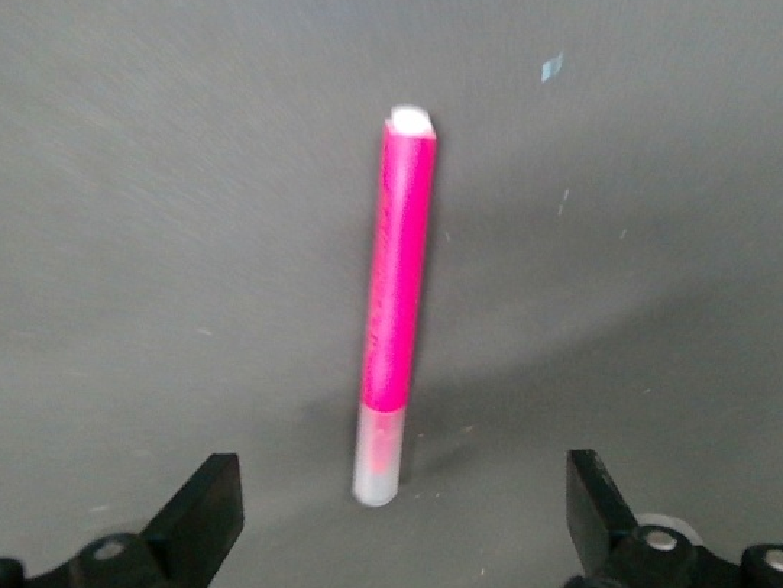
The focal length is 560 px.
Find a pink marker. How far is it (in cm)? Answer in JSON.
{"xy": [410, 141], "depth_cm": 17.6}
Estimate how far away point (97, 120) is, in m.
0.182
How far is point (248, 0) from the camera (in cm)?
17.8
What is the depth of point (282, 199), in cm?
19.0
